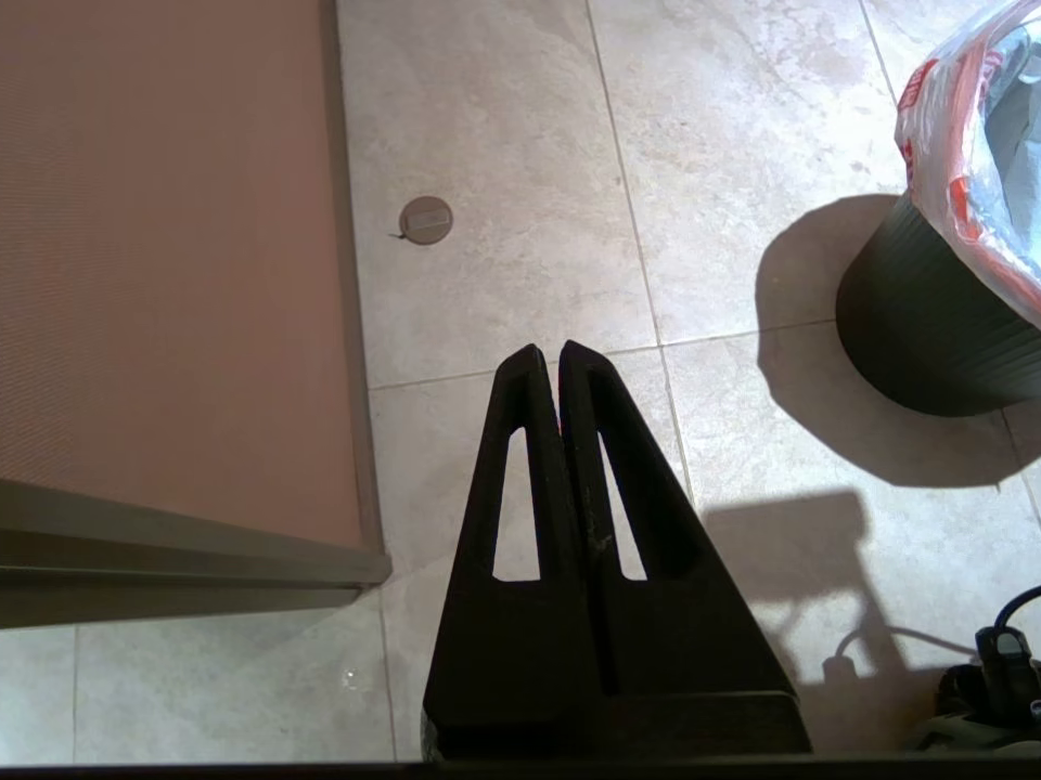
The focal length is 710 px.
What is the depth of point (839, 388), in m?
0.69
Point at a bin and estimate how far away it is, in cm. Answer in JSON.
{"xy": [934, 325], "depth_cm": 55.1}
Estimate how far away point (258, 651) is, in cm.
65.3
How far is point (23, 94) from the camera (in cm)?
23.0
